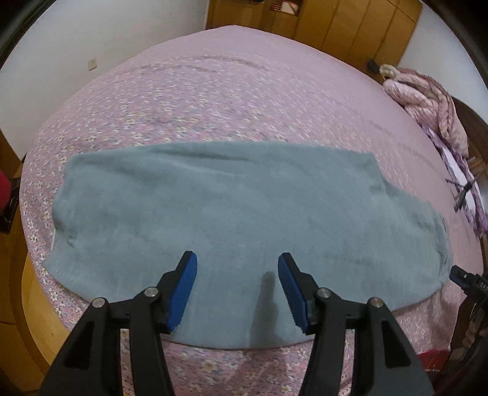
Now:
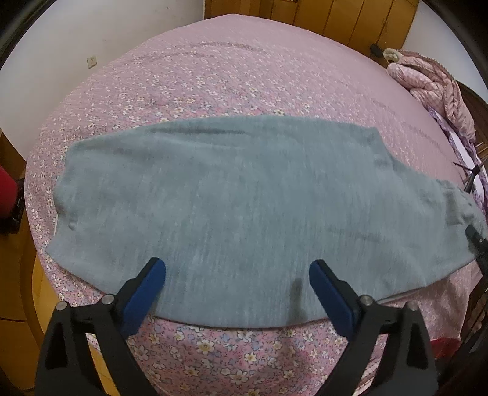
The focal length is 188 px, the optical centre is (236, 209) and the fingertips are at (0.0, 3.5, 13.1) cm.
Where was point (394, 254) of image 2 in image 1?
[386, 276]
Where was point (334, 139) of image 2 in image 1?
[333, 166]
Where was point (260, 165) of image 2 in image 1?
[263, 193]
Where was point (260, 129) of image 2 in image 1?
[264, 157]
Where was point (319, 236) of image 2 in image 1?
[316, 262]
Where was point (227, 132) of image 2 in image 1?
[231, 159]
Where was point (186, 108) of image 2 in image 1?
[189, 129]
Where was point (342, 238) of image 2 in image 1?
[337, 263]
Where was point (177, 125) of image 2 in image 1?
[182, 147]
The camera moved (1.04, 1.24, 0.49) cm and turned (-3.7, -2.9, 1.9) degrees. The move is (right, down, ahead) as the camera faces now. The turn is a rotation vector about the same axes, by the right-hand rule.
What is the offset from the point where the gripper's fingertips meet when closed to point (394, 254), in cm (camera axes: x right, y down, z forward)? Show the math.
In image 1: (386, 276)
Lens distortion: too large to triangulate
Depth ≈ 14.3 cm
Right of the camera ≈ 16.9 cm
Down from the camera ≈ 4.9 cm
From the fingertips = (right, down, depth) - fingertips = (16.9, 4.9, 14.3) - (0.0, 3.5, 13.1) = (16.9, 1.4, 1.2) cm
Between the fingers? no
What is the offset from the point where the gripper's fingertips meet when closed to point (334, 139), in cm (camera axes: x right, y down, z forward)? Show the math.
In image 1: (333, 166)
Lens distortion: too large to triangulate
Depth ≈ 18.9 cm
Right of the camera ≈ 11.6 cm
Down from the camera ≈ -8.2 cm
From the fingertips = (right, down, depth) - fingertips = (11.6, -8.2, 18.9) - (0.0, 3.5, 13.1) = (11.6, -11.7, 5.8) cm
Between the fingers? no
